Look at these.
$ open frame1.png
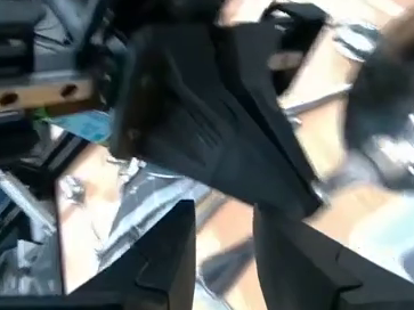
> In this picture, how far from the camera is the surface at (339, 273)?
6 cm
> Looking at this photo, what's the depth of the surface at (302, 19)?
19 cm
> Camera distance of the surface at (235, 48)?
14 cm
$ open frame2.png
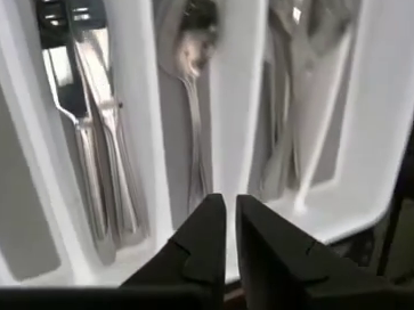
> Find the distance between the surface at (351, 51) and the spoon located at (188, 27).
14 cm
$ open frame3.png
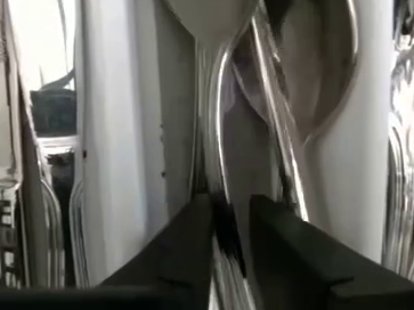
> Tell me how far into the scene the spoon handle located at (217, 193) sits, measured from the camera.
10 cm
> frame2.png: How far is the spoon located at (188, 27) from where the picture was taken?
20 cm
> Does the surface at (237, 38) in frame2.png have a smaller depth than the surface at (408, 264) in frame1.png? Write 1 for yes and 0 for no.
1
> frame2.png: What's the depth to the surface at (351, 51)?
27 cm
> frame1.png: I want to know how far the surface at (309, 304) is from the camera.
7 cm
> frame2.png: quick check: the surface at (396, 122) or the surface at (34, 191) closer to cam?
the surface at (34, 191)
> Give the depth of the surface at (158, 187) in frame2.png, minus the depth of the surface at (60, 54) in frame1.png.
12 cm
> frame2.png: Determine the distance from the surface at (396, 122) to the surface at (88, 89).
21 cm
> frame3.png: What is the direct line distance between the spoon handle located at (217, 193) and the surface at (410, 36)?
7 cm
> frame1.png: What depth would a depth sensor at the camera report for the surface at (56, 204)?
68 cm
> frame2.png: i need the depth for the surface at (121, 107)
22 cm
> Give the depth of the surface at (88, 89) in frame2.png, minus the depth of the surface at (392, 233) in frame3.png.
10 cm
